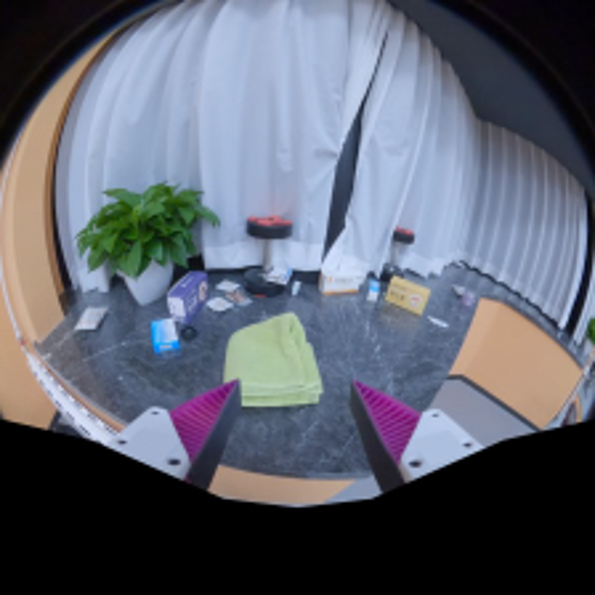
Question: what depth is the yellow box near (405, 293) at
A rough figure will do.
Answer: 0.86 metres

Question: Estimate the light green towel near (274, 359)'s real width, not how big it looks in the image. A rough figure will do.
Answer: 0.19 metres

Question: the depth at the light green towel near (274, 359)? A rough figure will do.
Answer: 0.48 metres

